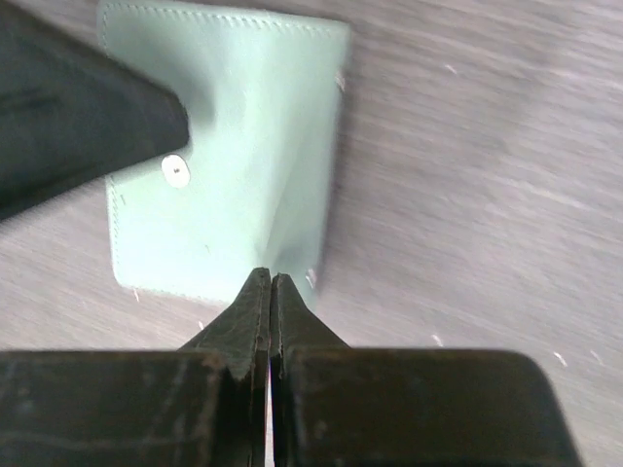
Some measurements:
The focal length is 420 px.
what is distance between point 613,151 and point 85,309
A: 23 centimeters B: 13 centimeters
A: 23 centimeters
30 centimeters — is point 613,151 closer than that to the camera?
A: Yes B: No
A: Yes
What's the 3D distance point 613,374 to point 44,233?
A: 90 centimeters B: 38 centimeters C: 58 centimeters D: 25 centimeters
D: 25 centimeters
